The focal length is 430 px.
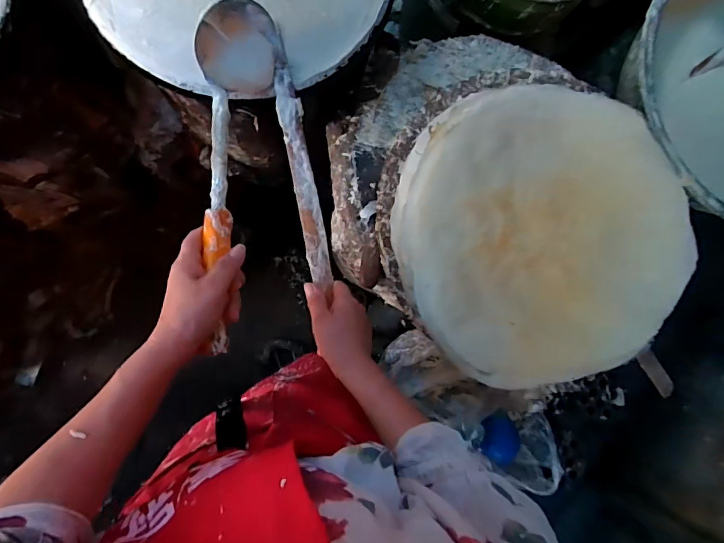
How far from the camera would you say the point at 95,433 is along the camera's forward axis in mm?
324

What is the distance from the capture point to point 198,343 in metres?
0.391

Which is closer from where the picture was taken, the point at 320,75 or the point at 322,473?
the point at 322,473

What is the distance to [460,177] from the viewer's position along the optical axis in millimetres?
532

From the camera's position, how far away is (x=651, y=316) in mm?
540

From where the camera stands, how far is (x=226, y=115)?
463 millimetres

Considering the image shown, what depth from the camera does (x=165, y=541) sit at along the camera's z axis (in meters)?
0.294

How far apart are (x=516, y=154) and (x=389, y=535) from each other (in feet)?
1.489

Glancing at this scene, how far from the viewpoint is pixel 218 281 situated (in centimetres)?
39.9

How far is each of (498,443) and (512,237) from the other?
0.340 meters

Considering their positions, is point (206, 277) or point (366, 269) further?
point (366, 269)

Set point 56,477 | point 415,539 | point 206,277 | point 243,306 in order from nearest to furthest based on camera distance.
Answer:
point 415,539 < point 56,477 < point 206,277 < point 243,306

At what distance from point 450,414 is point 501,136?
40.9 centimetres

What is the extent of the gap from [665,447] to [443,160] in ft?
3.998

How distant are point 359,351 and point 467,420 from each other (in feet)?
0.797

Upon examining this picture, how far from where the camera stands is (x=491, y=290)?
0.534m

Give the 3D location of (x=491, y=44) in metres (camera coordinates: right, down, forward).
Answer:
(0.205, -0.360, 0.682)

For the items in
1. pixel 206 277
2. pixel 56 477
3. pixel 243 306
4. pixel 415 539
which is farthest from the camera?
pixel 243 306

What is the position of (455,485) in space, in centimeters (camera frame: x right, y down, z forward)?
(8.6, 19.7, 39.6)

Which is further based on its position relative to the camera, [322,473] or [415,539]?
[322,473]

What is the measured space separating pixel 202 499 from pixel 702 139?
3.459 feet

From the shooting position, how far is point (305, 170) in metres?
0.520

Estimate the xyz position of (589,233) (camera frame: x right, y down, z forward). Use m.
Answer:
(0.286, -0.048, 0.540)
